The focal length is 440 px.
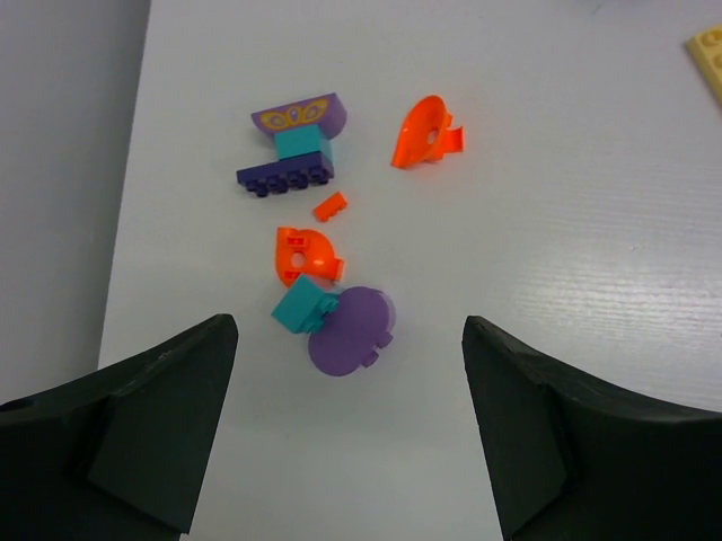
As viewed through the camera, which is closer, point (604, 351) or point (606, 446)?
point (606, 446)

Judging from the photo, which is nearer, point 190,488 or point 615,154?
point 190,488

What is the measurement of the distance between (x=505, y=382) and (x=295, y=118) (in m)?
0.255

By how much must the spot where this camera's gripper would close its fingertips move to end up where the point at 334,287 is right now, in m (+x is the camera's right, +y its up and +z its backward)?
(-0.015, 0.008, -0.165)

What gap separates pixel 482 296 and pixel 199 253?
0.219 meters

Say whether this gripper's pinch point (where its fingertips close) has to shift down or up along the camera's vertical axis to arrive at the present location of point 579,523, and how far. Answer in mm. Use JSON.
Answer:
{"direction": "down", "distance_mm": 25}

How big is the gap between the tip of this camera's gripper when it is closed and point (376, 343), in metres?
0.135

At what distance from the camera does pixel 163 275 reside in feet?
1.164

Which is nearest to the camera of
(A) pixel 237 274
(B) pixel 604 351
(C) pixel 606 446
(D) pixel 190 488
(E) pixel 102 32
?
(C) pixel 606 446

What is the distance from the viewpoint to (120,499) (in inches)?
3.19

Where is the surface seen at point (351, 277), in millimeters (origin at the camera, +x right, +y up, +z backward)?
(-9, -1, -320)

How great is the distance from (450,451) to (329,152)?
0.226 m

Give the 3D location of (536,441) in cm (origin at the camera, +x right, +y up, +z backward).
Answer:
(3.4, -3.3, -8.6)

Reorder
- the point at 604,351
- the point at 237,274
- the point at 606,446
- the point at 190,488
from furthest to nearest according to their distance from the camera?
the point at 237,274 → the point at 604,351 → the point at 190,488 → the point at 606,446

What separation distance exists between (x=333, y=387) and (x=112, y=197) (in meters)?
0.327

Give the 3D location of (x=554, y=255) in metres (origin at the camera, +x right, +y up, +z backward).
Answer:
(0.126, 0.014, -0.290)

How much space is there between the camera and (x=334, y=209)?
0.321 m

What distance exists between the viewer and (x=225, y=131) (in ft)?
1.159

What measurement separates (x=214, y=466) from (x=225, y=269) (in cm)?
14.9

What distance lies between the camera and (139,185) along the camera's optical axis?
0.367 metres

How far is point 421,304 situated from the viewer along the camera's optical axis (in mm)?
307

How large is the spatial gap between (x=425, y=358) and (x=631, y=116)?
21.0 cm

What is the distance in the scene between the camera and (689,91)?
0.280 metres

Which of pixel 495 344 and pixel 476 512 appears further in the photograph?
pixel 476 512

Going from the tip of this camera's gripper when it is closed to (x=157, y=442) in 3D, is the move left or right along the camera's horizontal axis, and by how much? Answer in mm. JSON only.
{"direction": "left", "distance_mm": 40}

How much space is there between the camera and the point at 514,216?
29.8 centimetres

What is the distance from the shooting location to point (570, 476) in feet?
0.237
